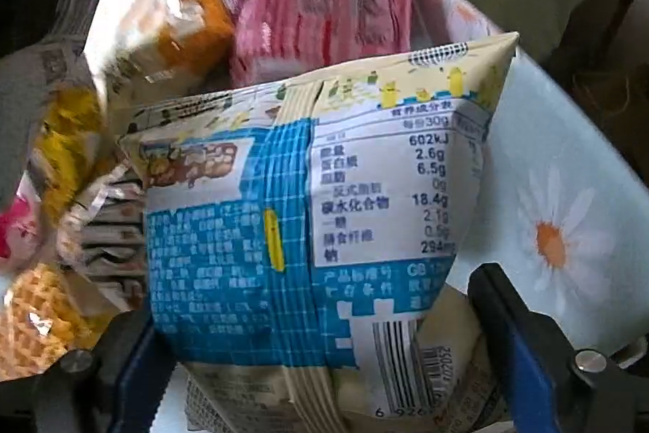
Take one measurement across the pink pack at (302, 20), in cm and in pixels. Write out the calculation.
True size ≈ 7.7 cm
Edges: (236, 30), (412, 4)
Size in the image = √((412 − 236)² + (30 − 4)²) = 178 px
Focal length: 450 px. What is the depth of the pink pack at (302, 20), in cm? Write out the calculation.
Distance from the camera = focal length × true size / size in the image = 450 × 7.7 / 178 = 19.5 cm
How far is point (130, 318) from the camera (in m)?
0.090
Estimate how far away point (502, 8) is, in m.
0.534
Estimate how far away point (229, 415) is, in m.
0.089
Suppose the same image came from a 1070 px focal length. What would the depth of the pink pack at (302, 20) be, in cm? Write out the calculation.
Distance from the camera = focal length × true size / size in the image = 1070 × 7.7 / 178 = 46.3 cm
